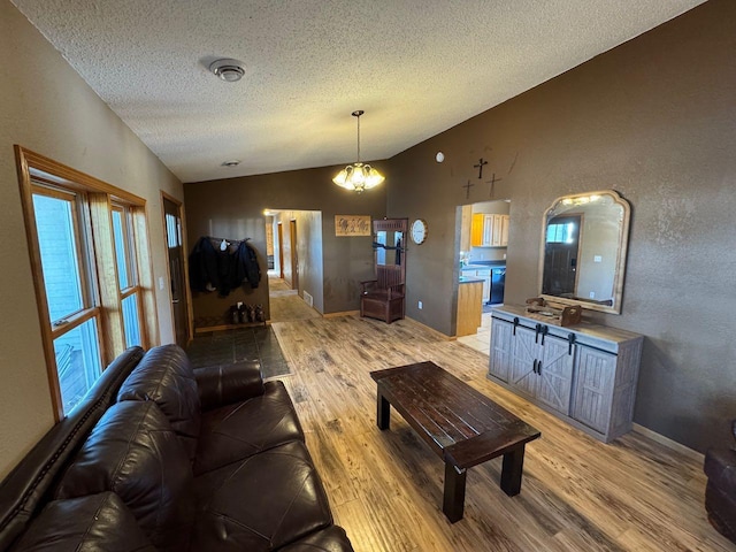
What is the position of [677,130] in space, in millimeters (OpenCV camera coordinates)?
(2178, -1022, 2156)

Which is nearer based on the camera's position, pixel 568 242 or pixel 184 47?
pixel 184 47

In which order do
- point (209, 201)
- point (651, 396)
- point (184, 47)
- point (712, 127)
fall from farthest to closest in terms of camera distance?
1. point (209, 201)
2. point (651, 396)
3. point (712, 127)
4. point (184, 47)

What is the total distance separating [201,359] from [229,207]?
7.89ft

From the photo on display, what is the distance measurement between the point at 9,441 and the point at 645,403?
366 cm

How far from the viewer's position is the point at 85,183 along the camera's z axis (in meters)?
1.55

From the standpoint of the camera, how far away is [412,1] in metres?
1.50

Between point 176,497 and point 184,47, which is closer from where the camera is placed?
point 176,497

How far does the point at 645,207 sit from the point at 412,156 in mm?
3468

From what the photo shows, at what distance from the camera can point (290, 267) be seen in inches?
344

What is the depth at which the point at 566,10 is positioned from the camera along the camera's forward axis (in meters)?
1.86

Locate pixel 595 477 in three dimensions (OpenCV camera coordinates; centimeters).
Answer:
(149, 132, 201)

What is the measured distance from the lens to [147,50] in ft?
4.45

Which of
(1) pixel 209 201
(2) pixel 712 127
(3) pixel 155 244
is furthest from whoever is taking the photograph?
(1) pixel 209 201

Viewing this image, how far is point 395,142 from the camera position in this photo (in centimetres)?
461

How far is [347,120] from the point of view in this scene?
3.08 metres

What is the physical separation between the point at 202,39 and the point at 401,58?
1.21 m

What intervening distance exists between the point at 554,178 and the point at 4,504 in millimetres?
3884

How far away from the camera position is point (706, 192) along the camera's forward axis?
205 centimetres

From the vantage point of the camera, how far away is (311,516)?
4.03 ft

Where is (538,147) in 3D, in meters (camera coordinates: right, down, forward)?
(1.74, -1.31, 3.12)

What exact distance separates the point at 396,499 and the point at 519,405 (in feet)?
5.29

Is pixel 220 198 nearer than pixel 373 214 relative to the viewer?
Yes
